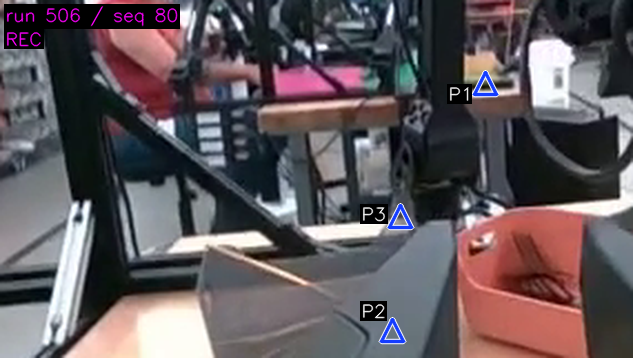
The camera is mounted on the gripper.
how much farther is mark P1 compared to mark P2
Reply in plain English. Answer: Mark P1 is 196.2cm farther back.
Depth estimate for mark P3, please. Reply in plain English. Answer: Maybe 81.4cm.
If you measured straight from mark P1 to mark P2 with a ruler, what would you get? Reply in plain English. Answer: approx 204.1cm
